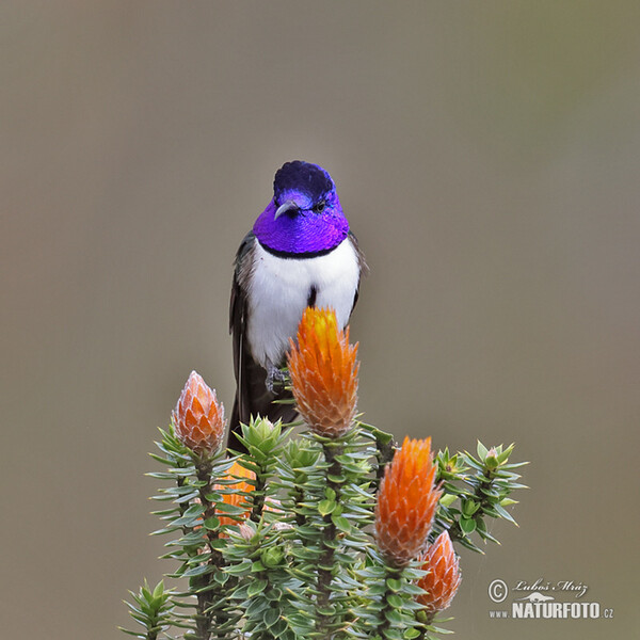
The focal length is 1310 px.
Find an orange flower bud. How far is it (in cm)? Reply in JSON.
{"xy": [324, 373], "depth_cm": 45.5}
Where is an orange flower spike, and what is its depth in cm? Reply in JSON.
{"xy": [406, 502], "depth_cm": 43.5}
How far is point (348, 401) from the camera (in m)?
0.458
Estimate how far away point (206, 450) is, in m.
0.478
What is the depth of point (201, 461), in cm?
48.0
